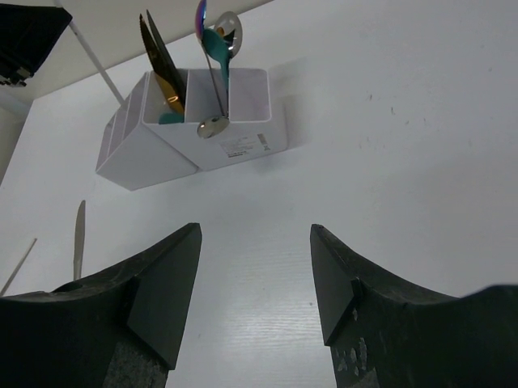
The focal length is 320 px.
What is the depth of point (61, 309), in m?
0.051
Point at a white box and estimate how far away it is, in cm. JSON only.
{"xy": [135, 159], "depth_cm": 45.2}
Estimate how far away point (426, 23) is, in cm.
45.0
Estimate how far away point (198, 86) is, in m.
0.427
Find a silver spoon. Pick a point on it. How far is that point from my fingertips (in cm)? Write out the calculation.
Where the fingertips would meet: at (253, 232), depth ≈ 14.9 cm
Silver spoon: at (213, 125), depth ≈ 37.4 cm
Ahead = object depth - fingertip depth = 37.4 - 14.9 = 22.5 cm
Right of the fingertips ≈ -5.6 cm
Down from the fingertips ≈ -9.7 cm
Total distance = √(ahead² + right² + down²) = √(22.5² + (-5.6)² + (-9.7)²) = 25.1 cm
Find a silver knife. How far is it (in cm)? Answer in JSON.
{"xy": [82, 212], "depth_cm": 56.7}
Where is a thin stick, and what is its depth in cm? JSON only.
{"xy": [11, 278], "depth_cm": 56.2}
